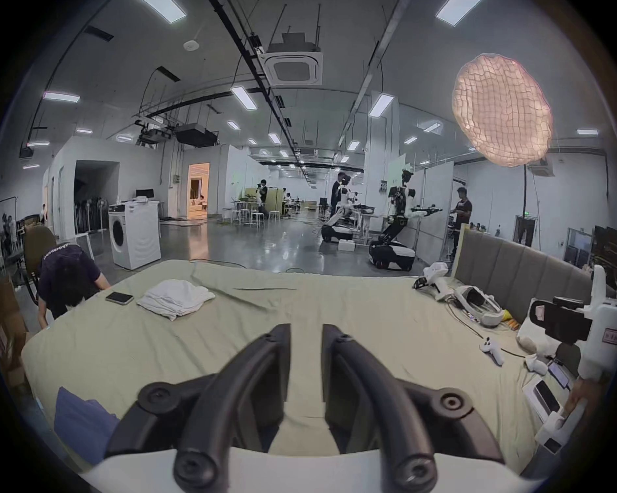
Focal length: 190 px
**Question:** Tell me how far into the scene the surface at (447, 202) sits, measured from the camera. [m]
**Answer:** 2.24

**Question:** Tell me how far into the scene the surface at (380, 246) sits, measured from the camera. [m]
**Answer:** 2.60

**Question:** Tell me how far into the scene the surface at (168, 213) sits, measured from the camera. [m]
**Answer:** 5.60

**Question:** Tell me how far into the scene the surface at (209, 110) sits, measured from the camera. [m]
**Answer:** 4.83

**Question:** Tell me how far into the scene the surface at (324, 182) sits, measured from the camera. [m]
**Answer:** 6.85

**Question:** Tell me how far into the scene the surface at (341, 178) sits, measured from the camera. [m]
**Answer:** 4.00

